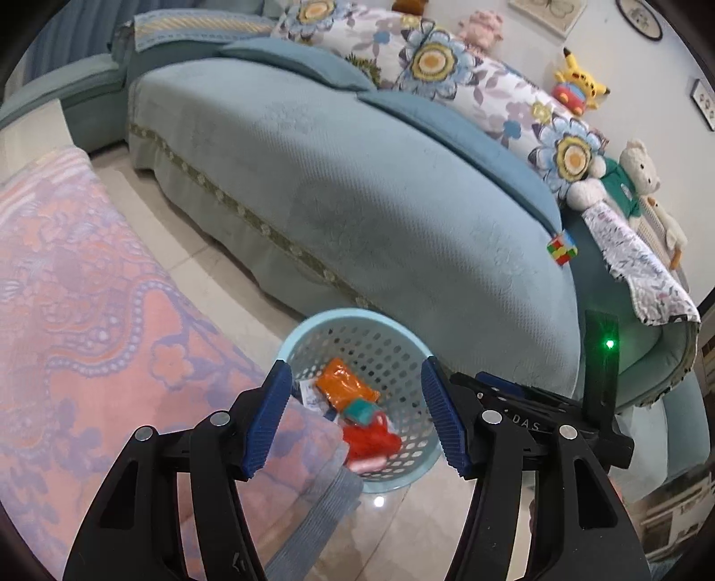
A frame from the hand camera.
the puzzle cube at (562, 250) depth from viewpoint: 48.6 centimeters
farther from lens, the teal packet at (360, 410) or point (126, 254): the teal packet at (360, 410)
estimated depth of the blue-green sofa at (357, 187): 40.3 centimeters
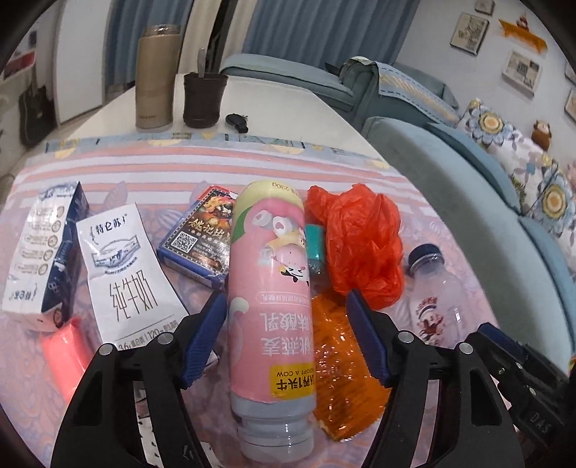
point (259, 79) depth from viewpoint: 76.1 centimeters
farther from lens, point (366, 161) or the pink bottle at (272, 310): point (366, 161)
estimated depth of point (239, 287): 10.9 centimeters
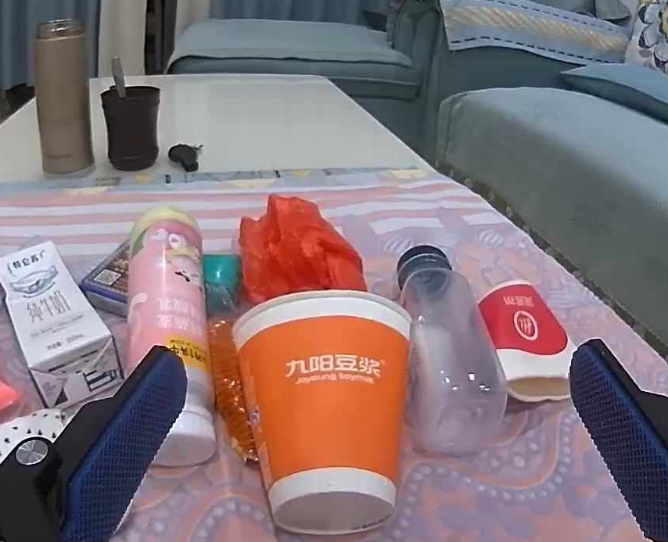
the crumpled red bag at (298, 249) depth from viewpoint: 30.6 centimeters
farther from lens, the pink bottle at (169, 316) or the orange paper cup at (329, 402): the pink bottle
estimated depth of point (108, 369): 25.8 centimeters
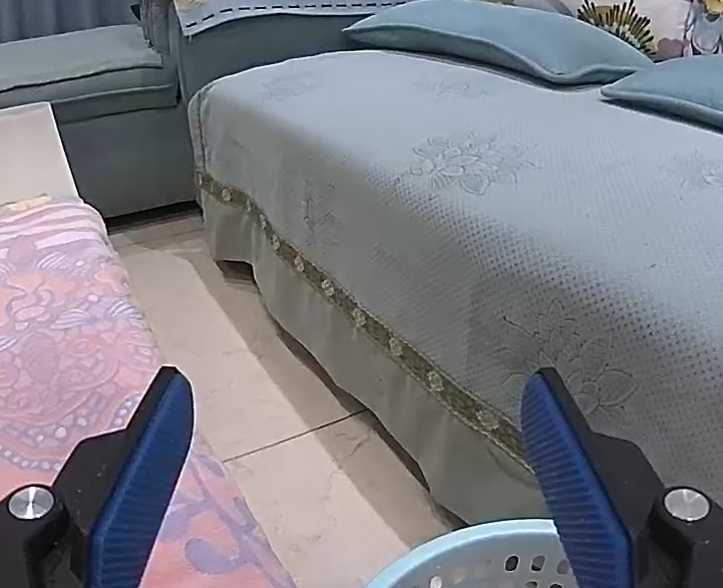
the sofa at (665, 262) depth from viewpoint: 44.3 centimeters
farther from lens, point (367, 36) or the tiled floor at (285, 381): point (367, 36)
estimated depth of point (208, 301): 122.0 centimeters
